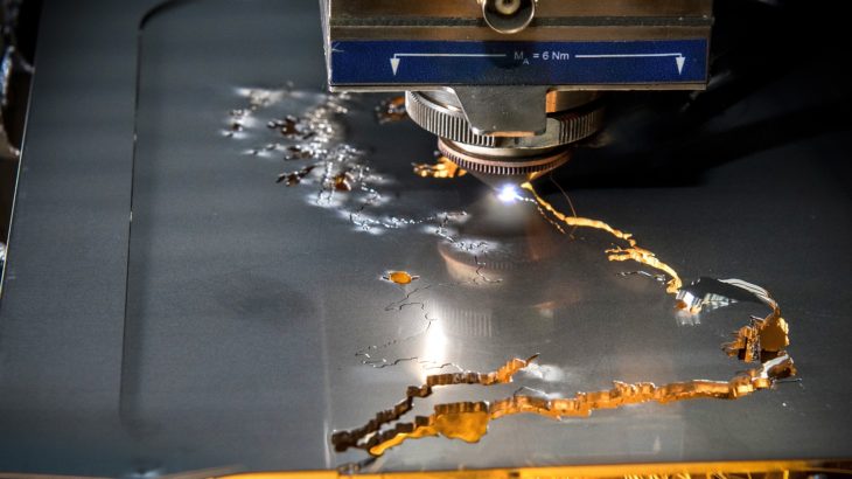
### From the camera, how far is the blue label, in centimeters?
48.8 cm

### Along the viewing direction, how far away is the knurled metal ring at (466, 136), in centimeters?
51.0 cm

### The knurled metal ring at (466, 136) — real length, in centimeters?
4.7 cm

